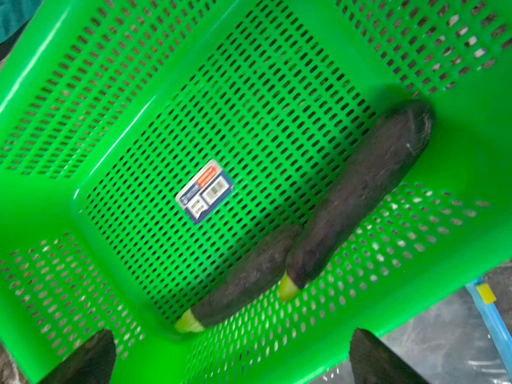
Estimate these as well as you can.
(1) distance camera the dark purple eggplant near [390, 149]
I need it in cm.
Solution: 17.2 cm
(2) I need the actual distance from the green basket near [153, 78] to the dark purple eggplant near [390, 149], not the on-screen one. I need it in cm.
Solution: 20.3 cm
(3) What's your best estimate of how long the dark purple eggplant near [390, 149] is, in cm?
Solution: 16.7 cm
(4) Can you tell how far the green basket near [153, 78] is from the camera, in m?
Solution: 0.219 m
